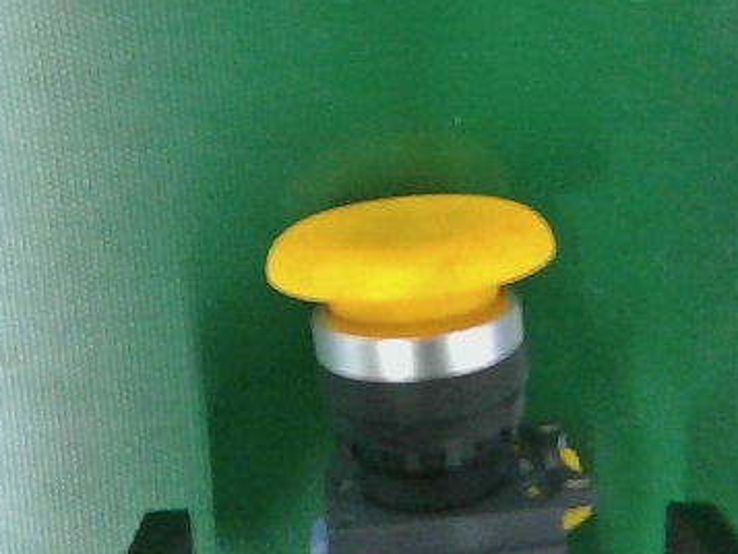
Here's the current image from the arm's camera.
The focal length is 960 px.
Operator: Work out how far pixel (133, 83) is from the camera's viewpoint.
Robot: 0.145 metres
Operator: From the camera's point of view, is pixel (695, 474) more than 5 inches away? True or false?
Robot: true
